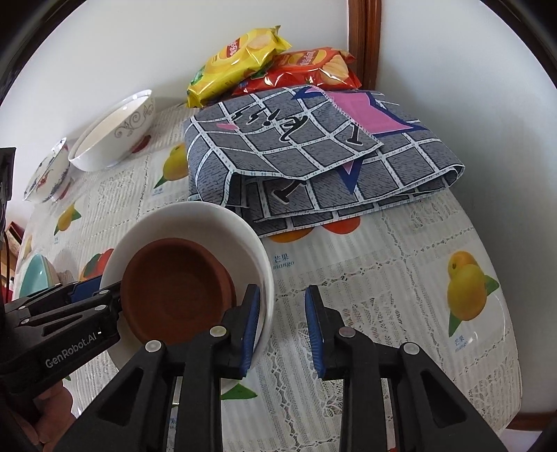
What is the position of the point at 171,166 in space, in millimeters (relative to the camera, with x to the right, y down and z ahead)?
(-142, -91, 236)

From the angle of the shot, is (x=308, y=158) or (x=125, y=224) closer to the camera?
(x=308, y=158)

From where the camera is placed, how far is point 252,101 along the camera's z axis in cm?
21.1

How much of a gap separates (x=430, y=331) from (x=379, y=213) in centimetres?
11.2

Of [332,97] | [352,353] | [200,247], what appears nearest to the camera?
[352,353]

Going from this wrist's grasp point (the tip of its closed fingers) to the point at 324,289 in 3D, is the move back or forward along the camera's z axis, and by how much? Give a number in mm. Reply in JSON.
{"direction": "forward", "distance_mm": 24}

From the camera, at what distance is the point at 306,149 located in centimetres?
18.4

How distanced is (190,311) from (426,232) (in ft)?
0.665

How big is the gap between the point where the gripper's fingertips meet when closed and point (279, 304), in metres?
0.026

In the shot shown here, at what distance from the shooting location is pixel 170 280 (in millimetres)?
123

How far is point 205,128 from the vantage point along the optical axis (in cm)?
17.9

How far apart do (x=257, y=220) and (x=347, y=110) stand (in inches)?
6.36

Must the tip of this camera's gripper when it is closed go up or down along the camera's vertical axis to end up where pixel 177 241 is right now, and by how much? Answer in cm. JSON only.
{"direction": "up", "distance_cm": 3.4}

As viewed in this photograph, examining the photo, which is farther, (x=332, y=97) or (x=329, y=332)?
(x=332, y=97)

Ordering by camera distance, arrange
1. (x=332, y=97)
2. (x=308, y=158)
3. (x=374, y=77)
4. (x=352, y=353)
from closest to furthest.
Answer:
(x=352, y=353)
(x=308, y=158)
(x=332, y=97)
(x=374, y=77)

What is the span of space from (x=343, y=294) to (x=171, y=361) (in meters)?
0.123

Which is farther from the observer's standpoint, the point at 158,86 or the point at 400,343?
the point at 158,86

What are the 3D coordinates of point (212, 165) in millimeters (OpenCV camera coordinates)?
(-49, -50, 138)

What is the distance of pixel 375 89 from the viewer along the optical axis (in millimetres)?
388

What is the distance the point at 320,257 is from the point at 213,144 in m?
0.122

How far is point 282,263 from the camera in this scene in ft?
0.548

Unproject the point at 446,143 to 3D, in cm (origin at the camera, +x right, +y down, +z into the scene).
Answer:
(28.8, -16.6, 26.9)

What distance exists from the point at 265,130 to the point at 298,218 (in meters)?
0.103

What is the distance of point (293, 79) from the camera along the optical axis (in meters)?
0.249

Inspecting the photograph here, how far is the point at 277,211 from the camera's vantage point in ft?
0.533

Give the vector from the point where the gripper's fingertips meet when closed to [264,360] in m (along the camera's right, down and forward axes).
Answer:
(-0.014, 0.050, 0.004)

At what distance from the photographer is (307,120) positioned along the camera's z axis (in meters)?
0.205
